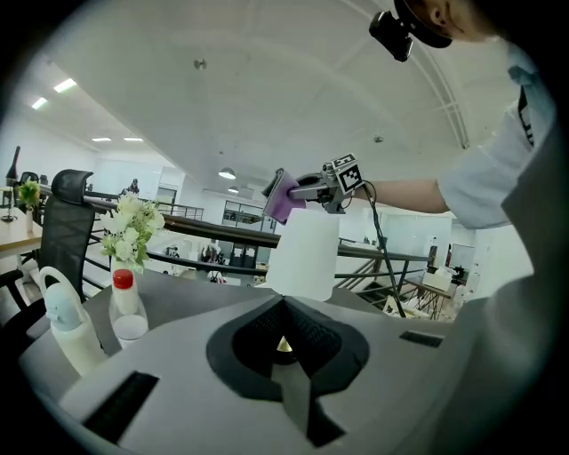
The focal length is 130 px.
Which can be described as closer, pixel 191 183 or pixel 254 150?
pixel 254 150

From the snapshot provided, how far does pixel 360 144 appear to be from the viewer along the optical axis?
2835 mm

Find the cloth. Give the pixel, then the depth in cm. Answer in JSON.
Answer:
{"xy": [283, 200], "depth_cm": 34.3}

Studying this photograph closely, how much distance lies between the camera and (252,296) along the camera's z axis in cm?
54.0

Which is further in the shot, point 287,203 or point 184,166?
point 184,166

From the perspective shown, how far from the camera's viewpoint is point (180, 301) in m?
0.361

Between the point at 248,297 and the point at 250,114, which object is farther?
the point at 250,114

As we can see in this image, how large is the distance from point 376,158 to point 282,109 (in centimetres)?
285.2

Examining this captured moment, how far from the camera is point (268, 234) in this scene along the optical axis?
2.397 ft

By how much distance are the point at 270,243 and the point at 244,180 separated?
19.295ft

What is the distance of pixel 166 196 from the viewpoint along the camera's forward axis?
4.012 meters

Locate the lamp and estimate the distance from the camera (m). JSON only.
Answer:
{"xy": [304, 252], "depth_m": 0.245}

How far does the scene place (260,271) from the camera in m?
0.753

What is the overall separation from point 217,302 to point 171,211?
4.840 metres

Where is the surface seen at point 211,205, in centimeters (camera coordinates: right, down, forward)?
(-377.0, -110.0, 635.1)

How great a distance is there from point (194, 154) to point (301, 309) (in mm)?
4961

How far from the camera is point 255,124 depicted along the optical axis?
281.7 cm

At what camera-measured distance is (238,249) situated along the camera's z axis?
7.412m

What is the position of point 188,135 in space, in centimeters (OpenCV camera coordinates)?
(-247.1, -235.6, 259.1)
